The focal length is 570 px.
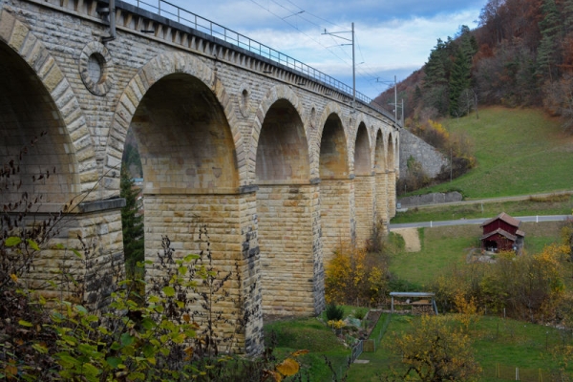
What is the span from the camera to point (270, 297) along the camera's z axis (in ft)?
73.1

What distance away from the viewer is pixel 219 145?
15.7 meters

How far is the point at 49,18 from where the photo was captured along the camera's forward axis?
9156 mm

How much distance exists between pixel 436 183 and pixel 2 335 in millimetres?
57146

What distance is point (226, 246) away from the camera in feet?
52.0

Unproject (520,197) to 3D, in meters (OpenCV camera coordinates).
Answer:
(19.66, 0.52, 47.62)

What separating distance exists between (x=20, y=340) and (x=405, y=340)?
53.3 ft

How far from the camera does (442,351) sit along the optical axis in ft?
53.6

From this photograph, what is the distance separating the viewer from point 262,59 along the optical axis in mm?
17172

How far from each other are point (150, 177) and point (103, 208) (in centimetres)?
614

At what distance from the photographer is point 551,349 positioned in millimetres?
19953

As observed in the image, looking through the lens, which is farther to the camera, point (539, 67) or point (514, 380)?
point (539, 67)

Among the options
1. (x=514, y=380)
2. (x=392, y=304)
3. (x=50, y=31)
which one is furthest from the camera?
(x=392, y=304)

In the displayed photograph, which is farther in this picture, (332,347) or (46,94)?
(332,347)

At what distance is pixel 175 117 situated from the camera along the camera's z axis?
602 inches

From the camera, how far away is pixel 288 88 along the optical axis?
1978 cm

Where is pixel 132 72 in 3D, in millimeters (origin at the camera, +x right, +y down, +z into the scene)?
(-3086, -2379, 11367)

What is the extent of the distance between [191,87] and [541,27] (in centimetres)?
7469

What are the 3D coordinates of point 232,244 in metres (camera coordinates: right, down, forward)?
(-1.50, 1.50, 15.77)

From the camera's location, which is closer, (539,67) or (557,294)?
(557,294)

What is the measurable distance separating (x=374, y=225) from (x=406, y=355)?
1978cm

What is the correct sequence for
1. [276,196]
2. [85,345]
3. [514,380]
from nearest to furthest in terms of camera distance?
[85,345], [514,380], [276,196]

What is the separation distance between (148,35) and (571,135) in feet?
198
